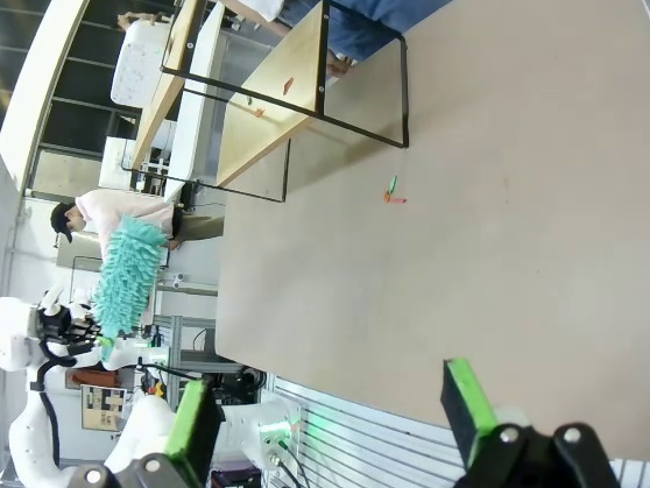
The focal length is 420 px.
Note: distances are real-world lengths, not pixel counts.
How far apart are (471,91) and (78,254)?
6157mm

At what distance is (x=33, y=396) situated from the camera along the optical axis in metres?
0.821

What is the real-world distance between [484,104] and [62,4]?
670.8cm

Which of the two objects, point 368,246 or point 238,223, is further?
point 238,223

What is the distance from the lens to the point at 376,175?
2.160 feet

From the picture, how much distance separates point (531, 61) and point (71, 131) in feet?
20.257

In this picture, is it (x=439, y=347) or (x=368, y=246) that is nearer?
(x=439, y=347)

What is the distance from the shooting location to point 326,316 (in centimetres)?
72.7

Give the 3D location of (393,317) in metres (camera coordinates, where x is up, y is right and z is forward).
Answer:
(-0.104, 0.097, 0.582)

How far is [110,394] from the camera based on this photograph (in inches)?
114.81

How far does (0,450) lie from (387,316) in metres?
6.473

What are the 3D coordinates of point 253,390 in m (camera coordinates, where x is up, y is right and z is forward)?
(-0.946, -0.460, 2.564)

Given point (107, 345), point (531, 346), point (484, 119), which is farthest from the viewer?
point (107, 345)

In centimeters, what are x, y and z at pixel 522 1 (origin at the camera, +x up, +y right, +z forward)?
(31.1, 25.5, 43.4)

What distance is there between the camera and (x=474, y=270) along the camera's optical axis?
471mm

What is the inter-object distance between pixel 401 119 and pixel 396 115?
0.013 m

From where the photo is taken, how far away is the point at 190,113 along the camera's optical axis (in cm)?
213.6

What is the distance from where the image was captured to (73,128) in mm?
5070

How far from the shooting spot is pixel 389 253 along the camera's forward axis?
608 mm

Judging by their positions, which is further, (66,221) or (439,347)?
(66,221)

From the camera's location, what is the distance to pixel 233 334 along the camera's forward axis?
3.583 feet

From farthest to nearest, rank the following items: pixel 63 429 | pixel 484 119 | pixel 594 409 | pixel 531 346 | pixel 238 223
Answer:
1. pixel 63 429
2. pixel 238 223
3. pixel 484 119
4. pixel 531 346
5. pixel 594 409

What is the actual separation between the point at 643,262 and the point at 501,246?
0.557 ft
